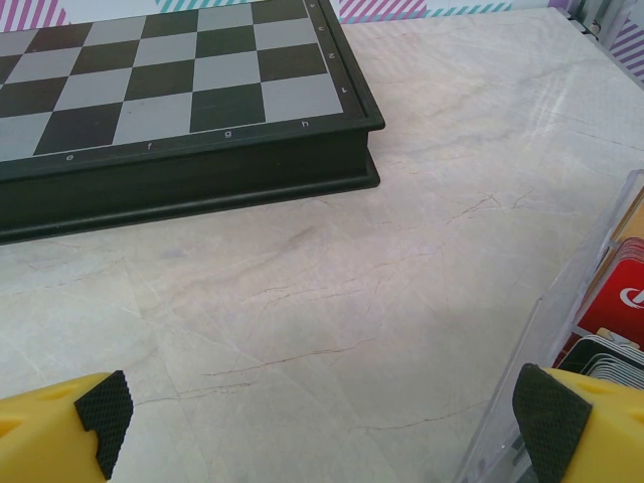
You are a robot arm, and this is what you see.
Question: Toward the red card located at (618, 299): must the black-and-white chessboard located at (171, 91) shift left or right in the frame?
a. right
b. left
Answer: a. right

Question: In this image, which way should the gripper move vertically to get farther from the black-and-white chessboard located at (171, 91)? Choose up or down.
a. down
b. up
Answer: a. down

Question: To reach the red card located at (618, 299), which is stationary, would the black-and-white chessboard located at (171, 91) move closer to the camera or farther from the camera?
a. closer
b. farther
Answer: a. closer

